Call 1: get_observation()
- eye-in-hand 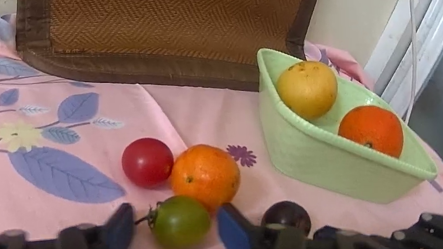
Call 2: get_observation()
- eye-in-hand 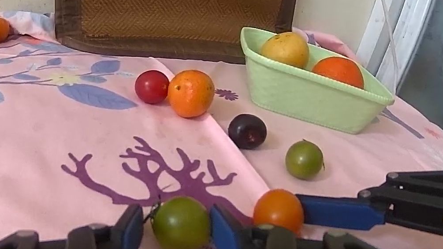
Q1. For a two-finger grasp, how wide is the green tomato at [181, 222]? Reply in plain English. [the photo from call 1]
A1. From the image, the width of the green tomato at [181, 222] is estimated at 2.9 centimeters.

